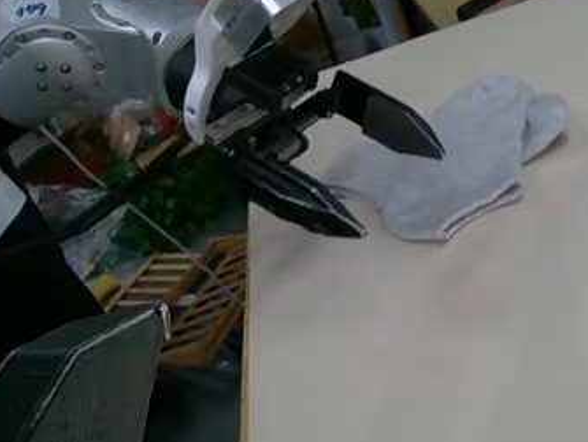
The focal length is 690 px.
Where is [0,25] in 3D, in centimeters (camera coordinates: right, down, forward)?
(-14.0, -9.4, 35.2)

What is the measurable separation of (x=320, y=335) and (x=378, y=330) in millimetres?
33

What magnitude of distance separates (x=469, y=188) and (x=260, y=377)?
0.549 feet

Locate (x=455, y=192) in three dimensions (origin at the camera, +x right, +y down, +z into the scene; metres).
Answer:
(0.098, -0.017, 0.412)

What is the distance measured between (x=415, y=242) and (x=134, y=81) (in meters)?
0.176

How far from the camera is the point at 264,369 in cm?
36.0

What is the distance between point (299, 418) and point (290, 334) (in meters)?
0.063

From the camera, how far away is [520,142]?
1.395ft

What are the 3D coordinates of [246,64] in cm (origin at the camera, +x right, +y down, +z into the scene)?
(-2.1, -7.1, 32.3)

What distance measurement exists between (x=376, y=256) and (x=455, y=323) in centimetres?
8.6

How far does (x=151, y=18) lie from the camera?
362 mm

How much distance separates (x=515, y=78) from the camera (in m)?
0.482

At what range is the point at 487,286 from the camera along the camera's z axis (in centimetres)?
34.3

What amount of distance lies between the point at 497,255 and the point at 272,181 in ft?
0.412

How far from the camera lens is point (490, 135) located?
445mm

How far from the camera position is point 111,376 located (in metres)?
0.084

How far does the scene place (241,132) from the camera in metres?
0.336

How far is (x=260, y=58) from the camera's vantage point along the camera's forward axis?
1.078 feet
